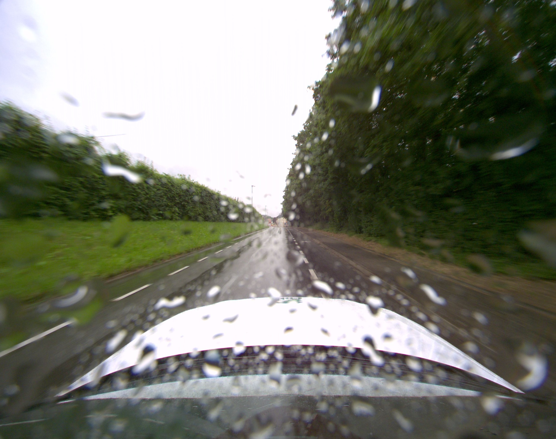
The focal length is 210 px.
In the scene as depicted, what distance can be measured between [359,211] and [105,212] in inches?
540

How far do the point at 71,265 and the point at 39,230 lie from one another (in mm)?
1676

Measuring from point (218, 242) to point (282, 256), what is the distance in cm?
771

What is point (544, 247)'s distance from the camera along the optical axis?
13.5 ft

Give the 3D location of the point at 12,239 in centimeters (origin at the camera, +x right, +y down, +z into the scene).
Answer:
(-641, 49, 495)

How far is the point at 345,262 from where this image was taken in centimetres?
724

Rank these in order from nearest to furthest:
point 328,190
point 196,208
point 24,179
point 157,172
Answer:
point 24,179
point 157,172
point 328,190
point 196,208

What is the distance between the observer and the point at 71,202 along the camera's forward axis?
7572 millimetres

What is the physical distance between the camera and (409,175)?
6.39 meters

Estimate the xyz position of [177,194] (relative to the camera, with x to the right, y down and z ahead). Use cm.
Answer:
(-789, -182, 1579)

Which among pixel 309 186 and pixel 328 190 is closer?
pixel 328 190

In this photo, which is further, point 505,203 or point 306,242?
point 306,242

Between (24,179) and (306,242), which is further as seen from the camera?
(306,242)

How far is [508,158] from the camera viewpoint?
446 cm

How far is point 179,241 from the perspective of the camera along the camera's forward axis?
10676mm

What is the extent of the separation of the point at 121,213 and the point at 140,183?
200cm

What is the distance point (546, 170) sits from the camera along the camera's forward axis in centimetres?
382

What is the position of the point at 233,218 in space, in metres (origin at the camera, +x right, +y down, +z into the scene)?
(-7.68, 0.01, 32.66)

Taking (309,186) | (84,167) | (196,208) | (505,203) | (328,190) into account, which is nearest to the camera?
(505,203)

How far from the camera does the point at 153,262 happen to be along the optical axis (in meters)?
7.57

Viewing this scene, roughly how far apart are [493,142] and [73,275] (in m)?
10.0

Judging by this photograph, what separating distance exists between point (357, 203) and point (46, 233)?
12785mm

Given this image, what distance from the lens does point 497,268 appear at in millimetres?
4680
